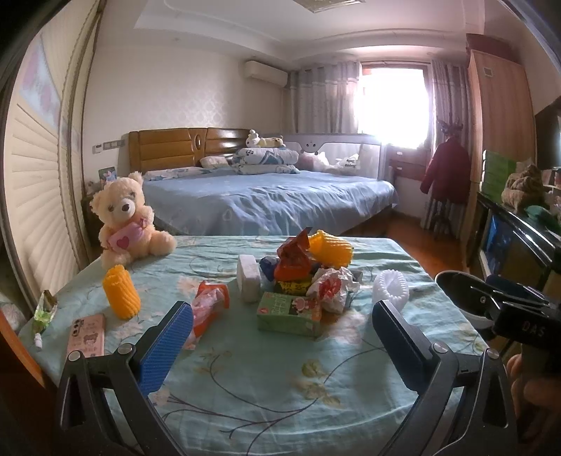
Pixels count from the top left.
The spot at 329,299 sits 11.4 in from the camera.
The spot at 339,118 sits 98.8 in from the camera.
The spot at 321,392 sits 8.0 in from the camera.
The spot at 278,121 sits 126.3 in from the camera.
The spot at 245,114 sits 108.1 in from the camera.
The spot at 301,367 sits 9.4 in from the camera.
